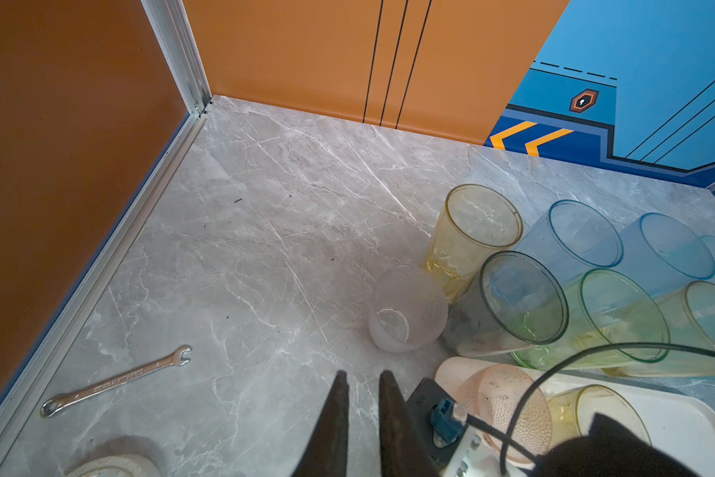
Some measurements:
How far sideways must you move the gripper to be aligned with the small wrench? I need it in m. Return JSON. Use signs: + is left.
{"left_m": 0.299}
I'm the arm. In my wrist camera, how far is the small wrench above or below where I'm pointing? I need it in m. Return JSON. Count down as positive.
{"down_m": 0.170}
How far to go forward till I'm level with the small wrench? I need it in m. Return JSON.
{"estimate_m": 0.109}
